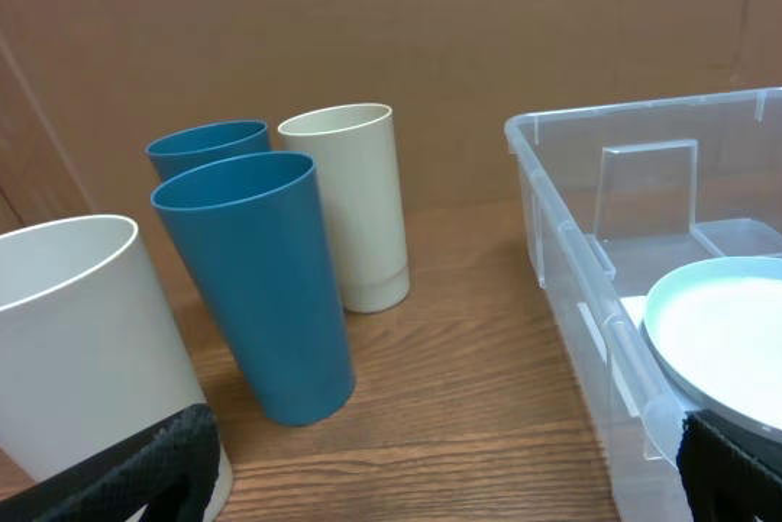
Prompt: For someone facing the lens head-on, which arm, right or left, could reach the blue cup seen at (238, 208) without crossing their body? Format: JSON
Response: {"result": "right"}

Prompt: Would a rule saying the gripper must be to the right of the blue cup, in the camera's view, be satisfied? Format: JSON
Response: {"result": "yes"}

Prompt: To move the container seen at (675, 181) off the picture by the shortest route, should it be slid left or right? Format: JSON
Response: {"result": "right"}

